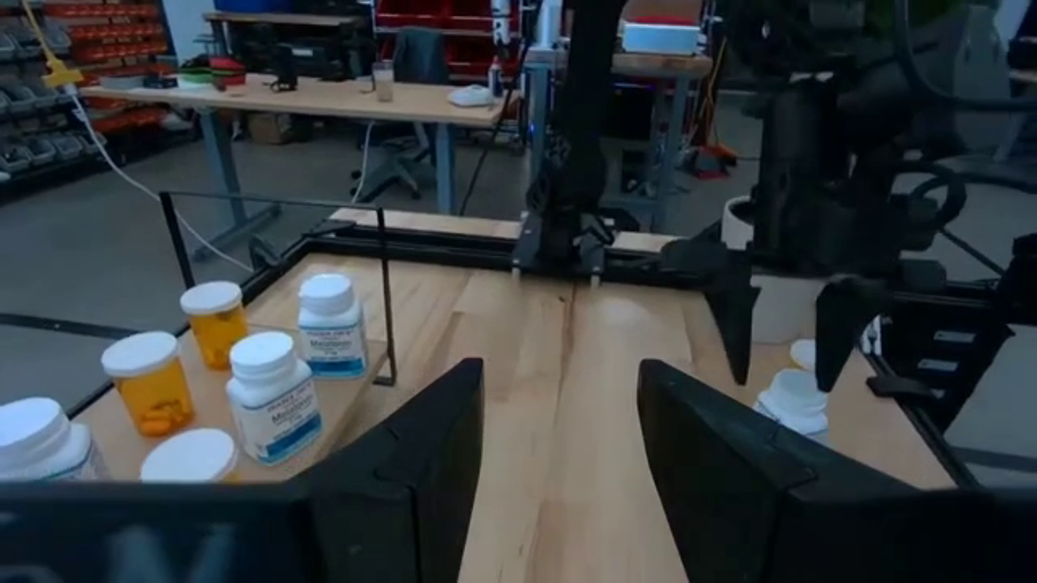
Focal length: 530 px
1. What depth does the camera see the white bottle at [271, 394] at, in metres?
0.345 m.
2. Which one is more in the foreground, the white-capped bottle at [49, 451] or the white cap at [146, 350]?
The white-capped bottle.
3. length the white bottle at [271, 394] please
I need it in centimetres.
9.0 cm.
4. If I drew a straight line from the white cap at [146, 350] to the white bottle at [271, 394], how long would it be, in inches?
4.1 in.
